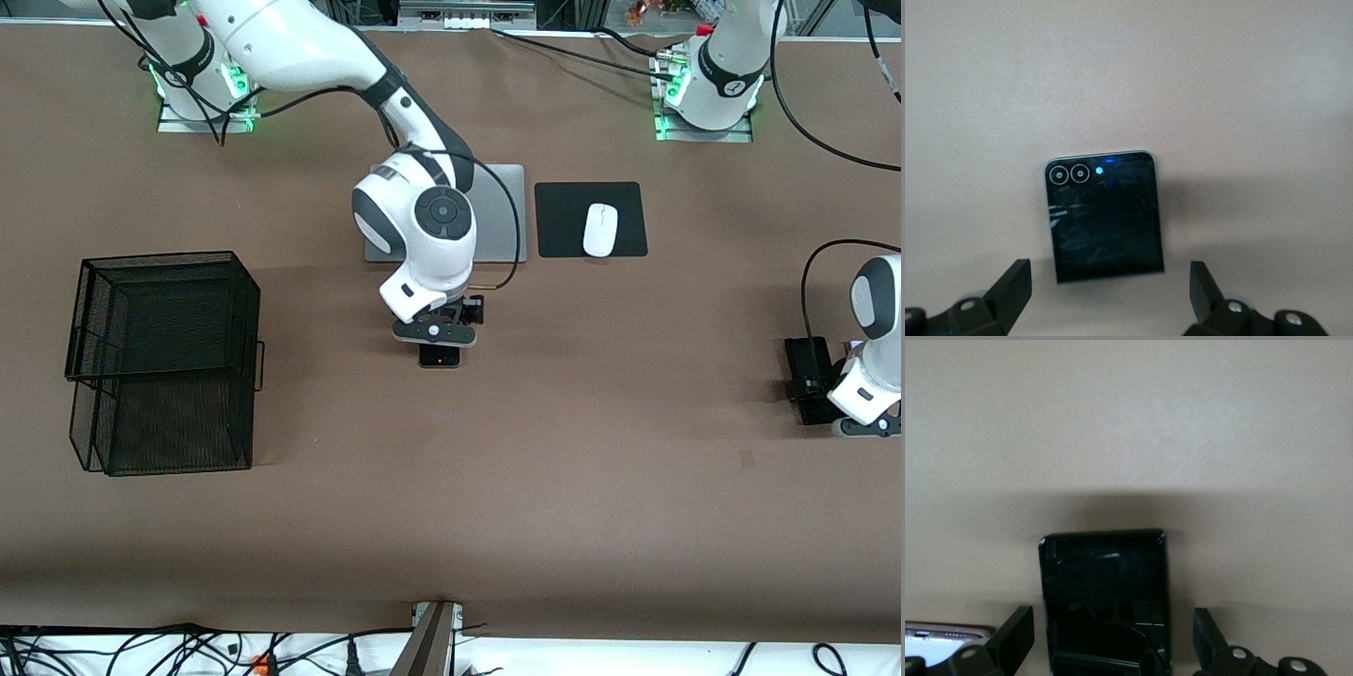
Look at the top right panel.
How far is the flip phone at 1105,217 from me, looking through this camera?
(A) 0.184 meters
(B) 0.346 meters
A
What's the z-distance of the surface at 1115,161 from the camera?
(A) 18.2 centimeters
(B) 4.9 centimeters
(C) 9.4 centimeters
A
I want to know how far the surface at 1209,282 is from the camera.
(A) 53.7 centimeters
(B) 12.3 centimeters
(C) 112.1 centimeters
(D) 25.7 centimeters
B
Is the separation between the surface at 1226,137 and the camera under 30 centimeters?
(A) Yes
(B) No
A
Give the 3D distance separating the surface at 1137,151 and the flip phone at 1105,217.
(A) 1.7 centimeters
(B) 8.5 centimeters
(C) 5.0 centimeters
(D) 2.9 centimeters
C
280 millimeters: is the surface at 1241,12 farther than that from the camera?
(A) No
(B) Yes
A
